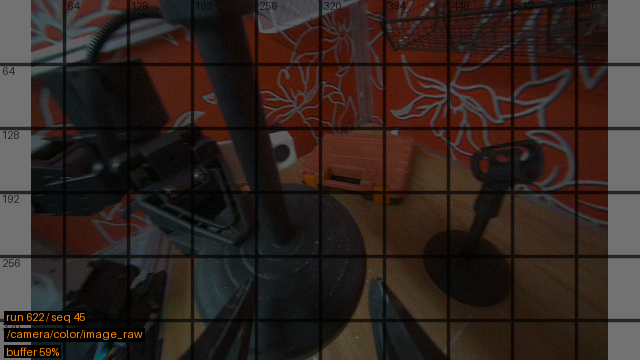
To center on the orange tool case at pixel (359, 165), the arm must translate right.
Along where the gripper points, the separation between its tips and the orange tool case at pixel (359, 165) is 39.4 cm.
